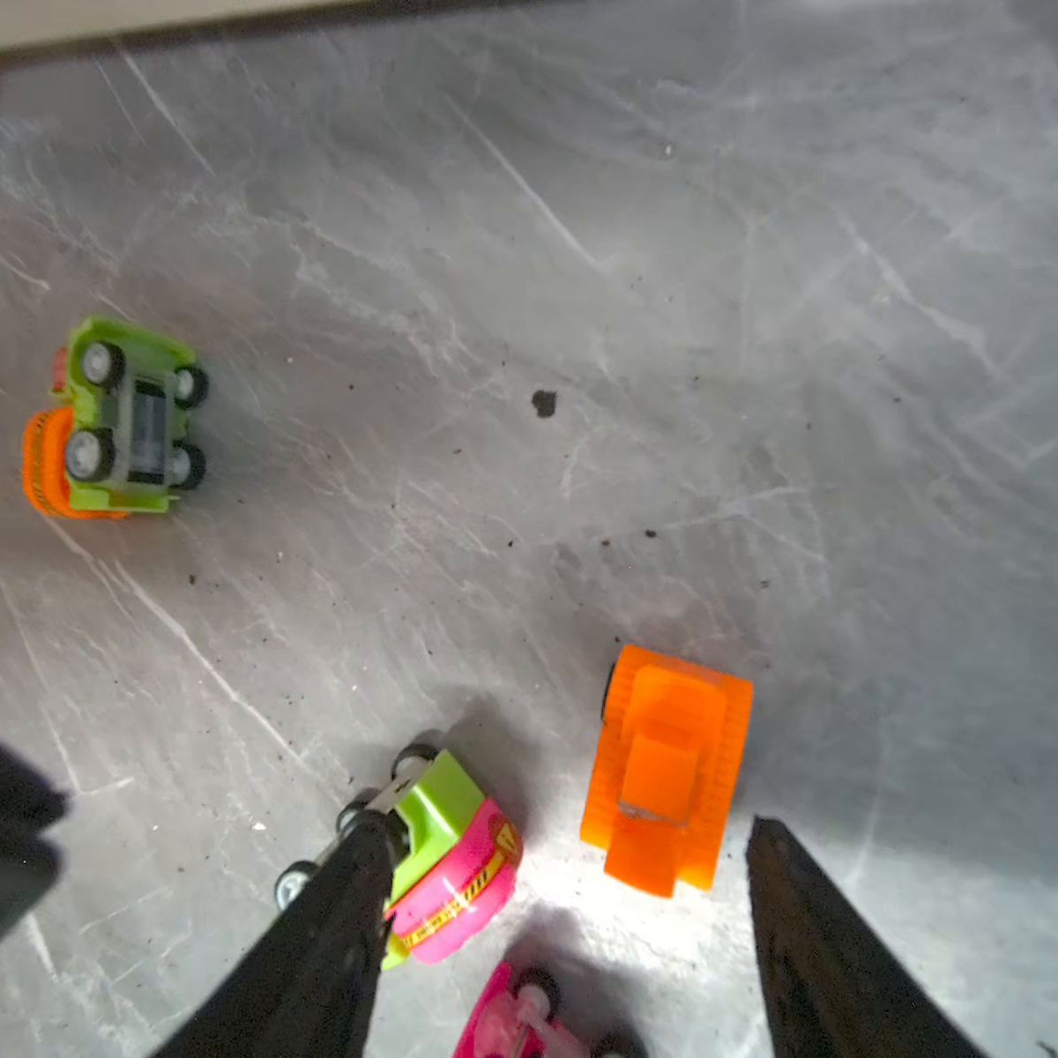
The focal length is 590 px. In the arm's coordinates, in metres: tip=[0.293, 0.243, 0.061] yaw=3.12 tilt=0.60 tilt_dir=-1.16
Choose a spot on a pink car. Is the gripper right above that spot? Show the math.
Pink car: pixel (526, 1009)
Going straight down, the gripper lands at: (601, 778)
Offset right in the image ≈ -0.019 m
Offset up in the image ≈ -0.051 m
Image right, in the arm's axes = (cos(yaw), sin(yaw)) = (cos(3.12), sin(3.12)) = (-1.000, 0.022)
Image up, in the arm's axes = (-sin(yaw), cos(yaw)) = (-0.022, -1.000)
Move = offset right · image right + offset up · image up = -0.019 · (-1.000, 0.022) + (-0.051) · (-0.022, -1.000) = (0.020, 0.051) m
Goal = tip + move = (0.293, 0.243) + (0.020, 0.051) = (0.313, 0.294) m
Distance to move = √(0.020² + 0.051²) = 0.055 m
Lined up (within 0.02 m)? 0.055 ≥ 0.02, so no
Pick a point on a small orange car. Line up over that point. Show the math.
Small orange car: pixel (668, 771)
Going straight down, the gripper lands at: (601, 778)
Offset right in the image ≈ 0.015 m
Offset up in the image ≈ 0.006 m
Image right, in the arm's axes = (cos(yaw), sin(yaw)) = (cos(3.12), sin(3.12)) = (-1.000, 0.022)
Image up, in the arm's axes = (-sin(yaw), cos(yaw)) = (-0.022, -1.000)
Move = offset right · image right + offset up · image up = 0.015 · (-1.000, 0.022) + 0.006 · (-0.022, -1.000) = (-0.015, -0.006) m
Goal = tip + move = (0.293, 0.243) + (-0.015, -0.006) = (0.278, 0.237) m
Distance to move = √((-0.015)² + (-0.006)²) = 0.016 m
Lined up already (within 0.02 m)? 0.016 < 0.02, so yes
